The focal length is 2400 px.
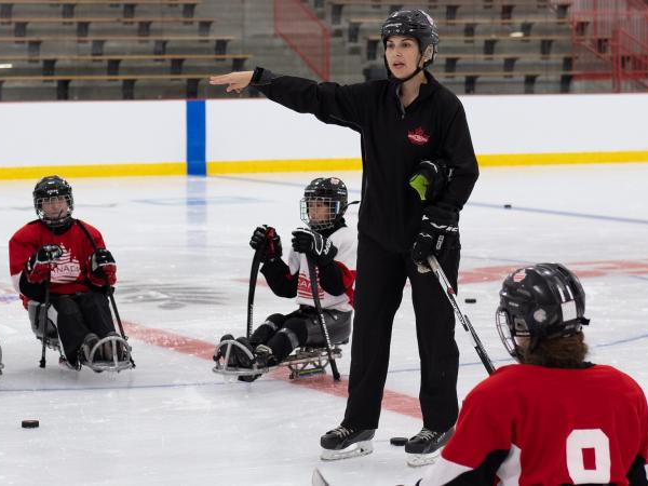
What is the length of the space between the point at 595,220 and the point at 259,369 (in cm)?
1158

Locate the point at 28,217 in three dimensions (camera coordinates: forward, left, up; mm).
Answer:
(20906, 2576, 221)

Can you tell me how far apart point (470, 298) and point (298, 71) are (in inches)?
882

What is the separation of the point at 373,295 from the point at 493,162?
24.5m

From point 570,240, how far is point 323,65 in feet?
57.1

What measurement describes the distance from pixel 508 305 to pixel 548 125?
2803cm

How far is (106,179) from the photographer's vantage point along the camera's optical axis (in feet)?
92.7

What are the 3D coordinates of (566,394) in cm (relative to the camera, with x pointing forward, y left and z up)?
(385, -39, -24)

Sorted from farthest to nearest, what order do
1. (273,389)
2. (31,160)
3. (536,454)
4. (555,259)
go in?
(31,160), (555,259), (273,389), (536,454)

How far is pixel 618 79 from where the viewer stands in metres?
35.9

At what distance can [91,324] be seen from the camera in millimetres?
9553

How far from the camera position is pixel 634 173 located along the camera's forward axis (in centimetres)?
2948

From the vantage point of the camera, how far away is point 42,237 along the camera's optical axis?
9.78 metres

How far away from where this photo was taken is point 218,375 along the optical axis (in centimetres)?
956

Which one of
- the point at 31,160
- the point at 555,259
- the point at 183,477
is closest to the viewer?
the point at 183,477

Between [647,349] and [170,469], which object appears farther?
[647,349]

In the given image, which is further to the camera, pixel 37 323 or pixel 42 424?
pixel 37 323

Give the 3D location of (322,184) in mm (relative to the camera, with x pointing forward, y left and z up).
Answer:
(9206, 6, 226)

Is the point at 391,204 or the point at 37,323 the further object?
the point at 37,323

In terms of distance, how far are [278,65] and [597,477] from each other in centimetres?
3110

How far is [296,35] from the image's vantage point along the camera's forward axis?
35.4 meters

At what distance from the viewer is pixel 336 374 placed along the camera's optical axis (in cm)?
932

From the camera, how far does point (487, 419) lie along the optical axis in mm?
3822
